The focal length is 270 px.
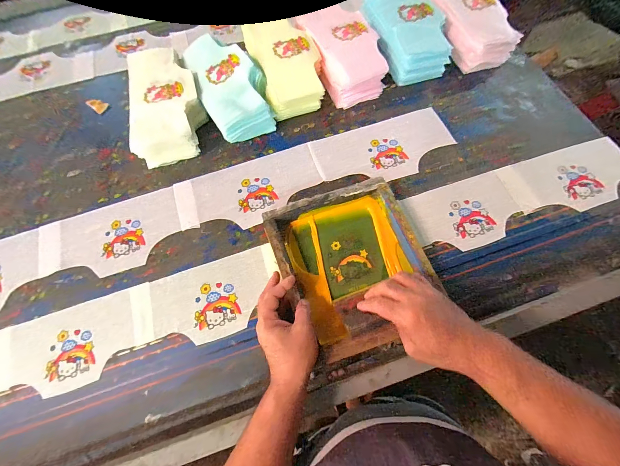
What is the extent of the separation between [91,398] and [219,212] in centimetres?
37.9

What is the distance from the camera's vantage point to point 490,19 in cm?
65.3

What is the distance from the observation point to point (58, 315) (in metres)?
0.484

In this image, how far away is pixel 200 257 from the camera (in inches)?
20.99

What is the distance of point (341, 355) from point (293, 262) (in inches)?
7.08

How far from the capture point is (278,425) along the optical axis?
346 mm

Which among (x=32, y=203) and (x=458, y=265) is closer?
(x=458, y=265)

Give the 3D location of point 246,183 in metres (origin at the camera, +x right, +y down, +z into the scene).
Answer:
(-0.136, -0.105, 0.582)

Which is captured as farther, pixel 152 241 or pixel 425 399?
pixel 152 241

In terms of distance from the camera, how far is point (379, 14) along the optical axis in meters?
0.690

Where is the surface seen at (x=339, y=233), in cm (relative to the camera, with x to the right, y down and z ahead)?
(5.7, 0.1, 53.5)

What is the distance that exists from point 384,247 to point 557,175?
15.62 inches

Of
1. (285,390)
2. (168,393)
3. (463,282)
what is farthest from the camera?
(463,282)

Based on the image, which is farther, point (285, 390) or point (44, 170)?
point (44, 170)

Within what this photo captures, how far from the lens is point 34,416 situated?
0.450 m

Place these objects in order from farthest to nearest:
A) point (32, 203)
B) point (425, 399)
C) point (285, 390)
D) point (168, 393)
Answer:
point (32, 203) > point (168, 393) > point (425, 399) > point (285, 390)

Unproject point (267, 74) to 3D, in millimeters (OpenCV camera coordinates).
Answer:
(-96, -359, 621)

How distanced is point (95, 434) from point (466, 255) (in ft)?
2.386

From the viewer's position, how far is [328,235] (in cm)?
53.3

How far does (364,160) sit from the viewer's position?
23.32 inches

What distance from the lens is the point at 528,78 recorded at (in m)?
0.689

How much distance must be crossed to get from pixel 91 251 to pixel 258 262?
32.7 centimetres

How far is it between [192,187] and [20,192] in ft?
1.179
